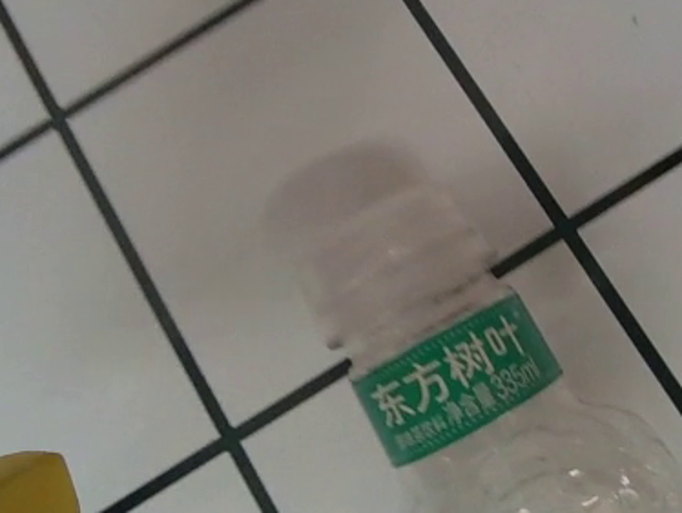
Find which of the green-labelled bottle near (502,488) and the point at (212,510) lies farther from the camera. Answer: point at (212,510)
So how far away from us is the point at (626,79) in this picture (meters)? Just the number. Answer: 0.179
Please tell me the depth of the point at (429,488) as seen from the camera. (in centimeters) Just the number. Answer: 13.5
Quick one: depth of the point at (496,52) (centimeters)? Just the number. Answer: 18.6
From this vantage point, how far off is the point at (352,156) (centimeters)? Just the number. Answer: 19.0
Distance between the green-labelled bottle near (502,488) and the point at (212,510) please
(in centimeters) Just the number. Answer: 8.9
